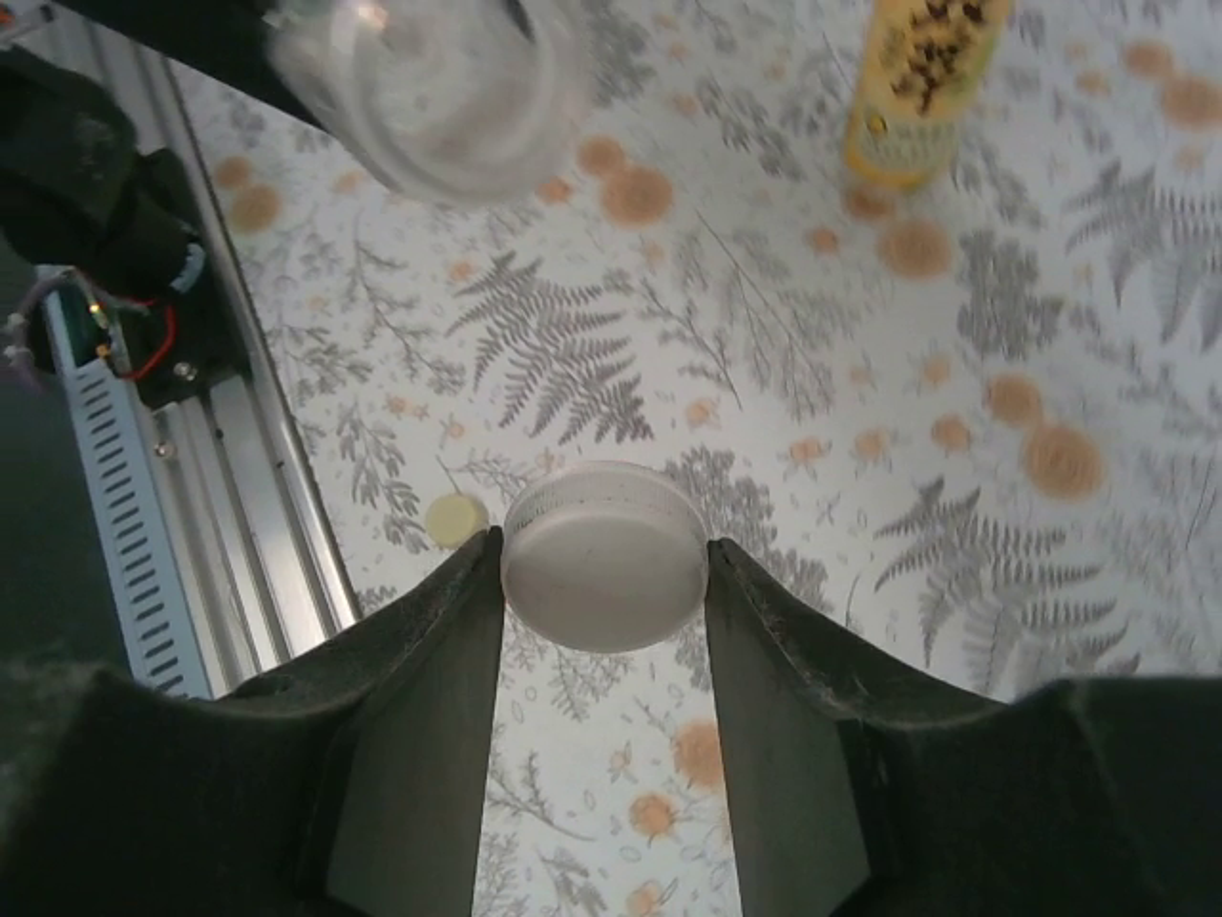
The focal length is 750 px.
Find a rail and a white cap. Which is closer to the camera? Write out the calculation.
Rail: at (136, 480), depth ≈ 46.1 cm
White cap: at (604, 554), depth ≈ 13.4 cm
Depths: 13.4 < 46.1
Answer: white cap
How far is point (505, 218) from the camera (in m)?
0.49
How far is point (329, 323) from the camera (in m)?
0.48
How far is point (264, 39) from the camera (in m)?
0.19
